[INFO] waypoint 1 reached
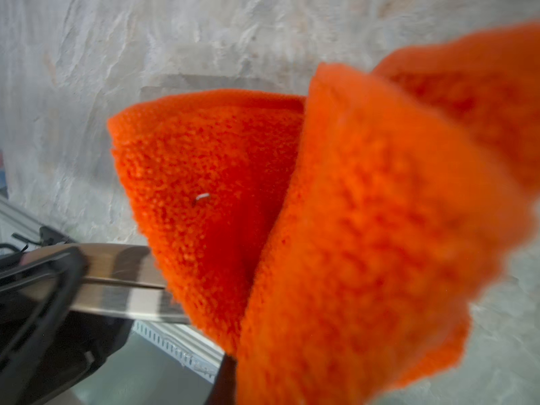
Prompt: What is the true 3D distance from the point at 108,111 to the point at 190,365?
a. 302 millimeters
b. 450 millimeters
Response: b

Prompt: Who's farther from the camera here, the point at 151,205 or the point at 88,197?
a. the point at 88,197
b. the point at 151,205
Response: a

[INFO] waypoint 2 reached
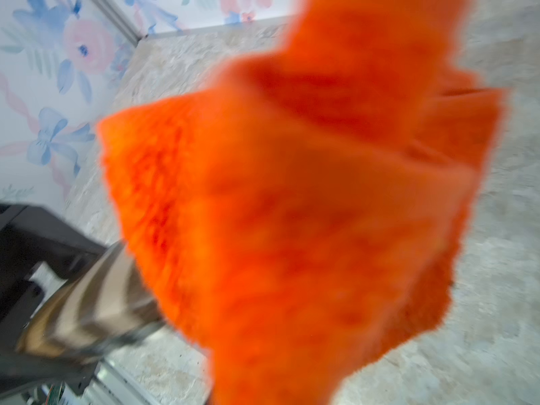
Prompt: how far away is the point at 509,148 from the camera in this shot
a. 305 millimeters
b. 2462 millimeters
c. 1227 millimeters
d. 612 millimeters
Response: a

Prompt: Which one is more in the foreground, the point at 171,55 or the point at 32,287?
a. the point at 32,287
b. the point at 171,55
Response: a

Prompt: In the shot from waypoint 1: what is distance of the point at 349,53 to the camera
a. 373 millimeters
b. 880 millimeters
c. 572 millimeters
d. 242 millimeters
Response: d

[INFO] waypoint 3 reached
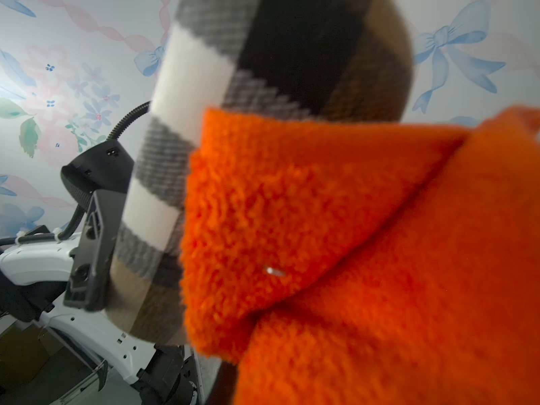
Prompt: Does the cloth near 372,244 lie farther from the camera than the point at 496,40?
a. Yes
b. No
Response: b

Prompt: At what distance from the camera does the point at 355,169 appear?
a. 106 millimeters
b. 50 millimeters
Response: b

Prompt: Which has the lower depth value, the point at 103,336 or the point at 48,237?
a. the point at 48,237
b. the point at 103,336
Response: a

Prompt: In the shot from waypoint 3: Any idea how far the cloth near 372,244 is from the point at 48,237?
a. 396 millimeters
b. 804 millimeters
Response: a

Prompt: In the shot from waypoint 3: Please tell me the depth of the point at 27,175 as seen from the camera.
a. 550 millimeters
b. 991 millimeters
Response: a

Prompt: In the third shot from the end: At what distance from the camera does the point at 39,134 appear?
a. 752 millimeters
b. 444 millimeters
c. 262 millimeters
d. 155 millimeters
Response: b

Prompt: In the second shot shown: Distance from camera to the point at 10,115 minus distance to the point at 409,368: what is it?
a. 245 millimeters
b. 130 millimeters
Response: a

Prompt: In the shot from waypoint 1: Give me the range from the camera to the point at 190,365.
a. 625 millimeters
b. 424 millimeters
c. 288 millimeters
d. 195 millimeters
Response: b

